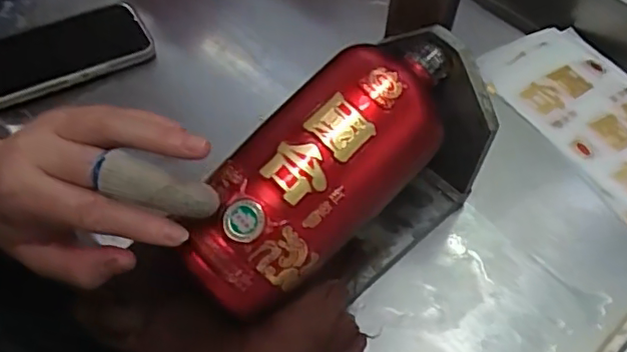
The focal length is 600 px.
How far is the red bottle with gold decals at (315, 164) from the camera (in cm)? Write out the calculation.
Opposite edges: (204, 285), (440, 49)
True size ≈ 18.5 cm
Size in pixels = sqrt((440 - 204)^2 + (285 - 49)^2) = 334 px
Depth = focal length * true size / size in pixels = 600 * 18.5 / 334 = 33.2 cm
